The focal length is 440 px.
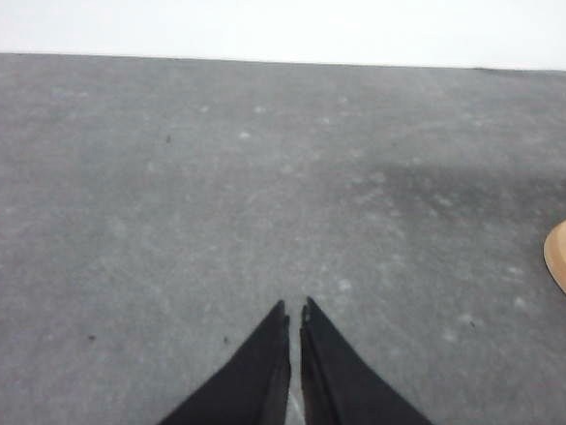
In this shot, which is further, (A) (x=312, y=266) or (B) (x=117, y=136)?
(B) (x=117, y=136)

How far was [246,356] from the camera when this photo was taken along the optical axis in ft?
0.31

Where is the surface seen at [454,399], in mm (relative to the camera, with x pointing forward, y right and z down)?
(226, 88, 96)

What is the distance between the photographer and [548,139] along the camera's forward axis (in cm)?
50.3

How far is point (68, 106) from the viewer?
1.701 ft

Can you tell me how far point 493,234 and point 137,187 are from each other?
0.973 ft

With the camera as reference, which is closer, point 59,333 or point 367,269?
point 59,333

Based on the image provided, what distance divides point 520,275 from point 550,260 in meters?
0.03

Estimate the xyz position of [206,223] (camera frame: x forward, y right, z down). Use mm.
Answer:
(344, -59, 8)

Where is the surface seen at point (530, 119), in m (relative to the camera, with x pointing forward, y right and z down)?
(0.553, 0.315, -0.118)

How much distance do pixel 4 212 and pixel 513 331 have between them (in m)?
0.37

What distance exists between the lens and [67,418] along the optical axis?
212mm

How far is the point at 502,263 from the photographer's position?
317 millimetres

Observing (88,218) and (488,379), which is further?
(88,218)

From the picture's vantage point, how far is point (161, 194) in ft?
1.23

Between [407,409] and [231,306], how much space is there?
8.11 inches

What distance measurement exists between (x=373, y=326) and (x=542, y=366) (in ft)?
0.31

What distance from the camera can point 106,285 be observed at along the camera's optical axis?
285 mm

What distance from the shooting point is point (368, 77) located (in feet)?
2.16

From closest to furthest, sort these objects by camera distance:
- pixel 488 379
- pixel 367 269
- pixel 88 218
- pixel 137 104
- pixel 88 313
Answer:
pixel 488 379 → pixel 88 313 → pixel 367 269 → pixel 88 218 → pixel 137 104

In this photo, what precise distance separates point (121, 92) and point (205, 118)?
13.2 cm

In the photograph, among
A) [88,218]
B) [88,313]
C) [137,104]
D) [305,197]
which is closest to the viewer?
[88,313]

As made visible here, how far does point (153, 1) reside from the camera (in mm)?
640
